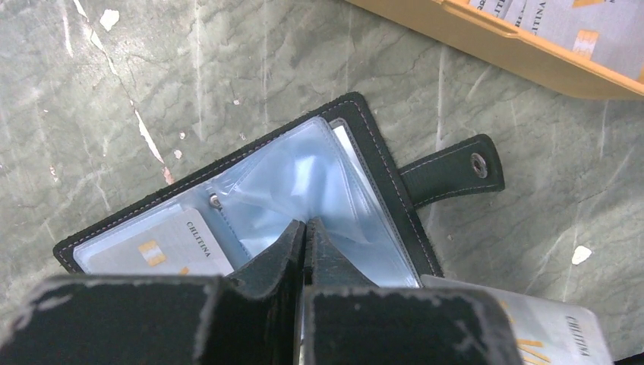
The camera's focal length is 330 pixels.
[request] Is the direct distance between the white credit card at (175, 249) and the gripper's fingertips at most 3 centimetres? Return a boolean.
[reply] false
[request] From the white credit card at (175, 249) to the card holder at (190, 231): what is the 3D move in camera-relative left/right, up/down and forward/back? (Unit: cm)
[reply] right by 0.8 / up by 0.9 / back by 0.2
